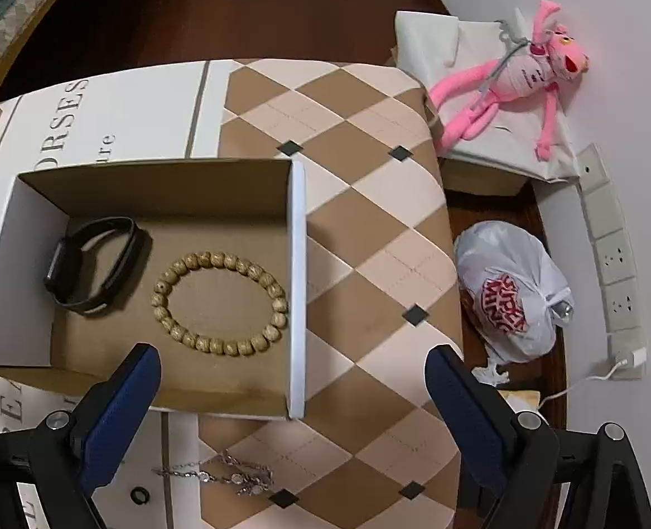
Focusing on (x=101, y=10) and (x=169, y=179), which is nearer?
(x=169, y=179)

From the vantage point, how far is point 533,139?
0.599 metres

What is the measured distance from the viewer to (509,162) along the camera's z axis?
57.9cm

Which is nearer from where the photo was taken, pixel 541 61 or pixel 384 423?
pixel 384 423

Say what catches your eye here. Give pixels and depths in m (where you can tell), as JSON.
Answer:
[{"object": "table", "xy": [351, 230], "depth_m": 0.232}, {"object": "cardboard box", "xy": [161, 275], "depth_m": 0.206}, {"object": "small dark ring", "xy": [140, 495]}, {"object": "black watch", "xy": [94, 267], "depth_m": 0.201}, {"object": "wooden bead bracelet", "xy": [220, 303]}]

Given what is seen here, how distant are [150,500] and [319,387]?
5.60 inches

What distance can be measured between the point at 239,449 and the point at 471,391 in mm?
159

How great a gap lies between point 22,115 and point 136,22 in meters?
0.974

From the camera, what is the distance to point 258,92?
255 millimetres

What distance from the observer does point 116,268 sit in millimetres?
189

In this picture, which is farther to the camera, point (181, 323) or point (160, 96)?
point (160, 96)

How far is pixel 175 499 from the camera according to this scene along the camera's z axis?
171 millimetres

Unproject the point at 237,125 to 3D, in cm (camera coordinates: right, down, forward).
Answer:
(-6.7, -10.8, 24.4)

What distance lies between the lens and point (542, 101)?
0.557 meters

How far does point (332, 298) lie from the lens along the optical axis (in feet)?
0.719

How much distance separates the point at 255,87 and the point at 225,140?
0.196 feet

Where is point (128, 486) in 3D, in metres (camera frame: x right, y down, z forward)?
(-0.128, 0.153, 0.168)

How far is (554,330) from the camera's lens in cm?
59.9
